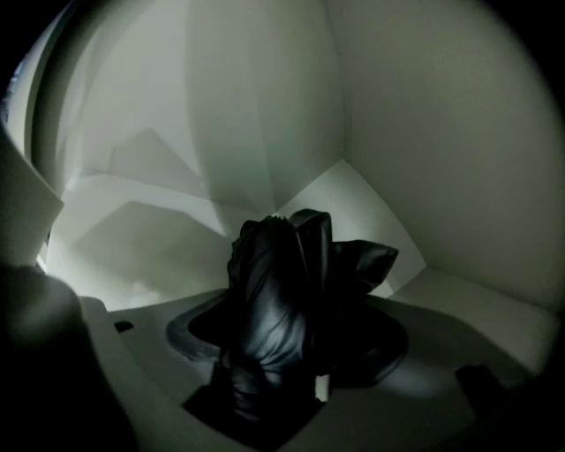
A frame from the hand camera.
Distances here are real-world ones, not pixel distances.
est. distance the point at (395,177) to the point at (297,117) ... 187mm
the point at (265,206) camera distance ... 271mm
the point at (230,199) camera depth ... 196mm
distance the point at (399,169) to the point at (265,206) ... 251mm
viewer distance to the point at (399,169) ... 162mm
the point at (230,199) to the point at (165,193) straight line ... 94mm
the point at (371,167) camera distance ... 223mm
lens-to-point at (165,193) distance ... 114mm
